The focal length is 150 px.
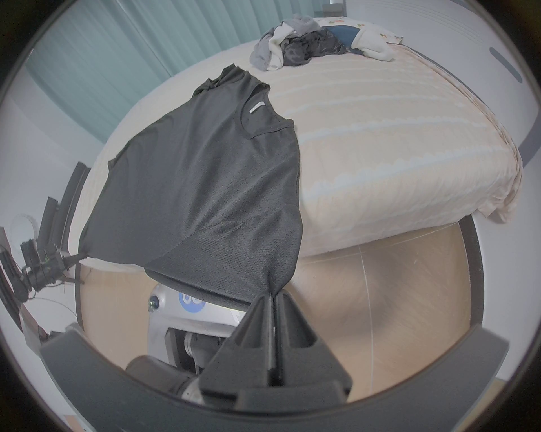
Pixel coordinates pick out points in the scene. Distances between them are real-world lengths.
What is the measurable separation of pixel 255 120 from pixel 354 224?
0.21 metres

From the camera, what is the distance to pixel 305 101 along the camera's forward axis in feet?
0.70

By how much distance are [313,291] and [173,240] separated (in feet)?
1.57

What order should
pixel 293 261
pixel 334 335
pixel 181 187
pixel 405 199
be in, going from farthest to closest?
pixel 334 335, pixel 181 187, pixel 405 199, pixel 293 261

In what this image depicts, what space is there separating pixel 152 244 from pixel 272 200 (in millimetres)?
196

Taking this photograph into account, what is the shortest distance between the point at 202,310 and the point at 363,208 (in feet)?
1.27

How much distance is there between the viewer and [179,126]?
10.05 inches

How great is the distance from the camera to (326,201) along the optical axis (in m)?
0.16

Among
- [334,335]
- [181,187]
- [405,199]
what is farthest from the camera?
[334,335]

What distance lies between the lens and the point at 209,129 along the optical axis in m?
0.22

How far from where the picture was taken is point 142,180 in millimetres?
230

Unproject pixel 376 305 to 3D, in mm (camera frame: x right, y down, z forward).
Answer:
(383, 322, 402)

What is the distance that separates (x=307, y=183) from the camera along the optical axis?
160mm

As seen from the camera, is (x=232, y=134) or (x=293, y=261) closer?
(x=293, y=261)

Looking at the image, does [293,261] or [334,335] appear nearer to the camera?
[293,261]

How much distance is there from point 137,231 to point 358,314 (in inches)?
26.21

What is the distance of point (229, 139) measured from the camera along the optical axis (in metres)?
0.20

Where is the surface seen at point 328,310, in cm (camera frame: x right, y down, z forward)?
(20.4, 33.4, 44.1)

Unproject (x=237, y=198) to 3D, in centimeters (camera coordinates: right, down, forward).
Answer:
(-3.7, -1.9, 15.9)

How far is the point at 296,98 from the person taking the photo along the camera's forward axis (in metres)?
0.22

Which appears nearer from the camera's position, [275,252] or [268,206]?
[275,252]

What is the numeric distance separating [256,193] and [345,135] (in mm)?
144

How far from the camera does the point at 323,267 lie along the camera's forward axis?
0.50 meters
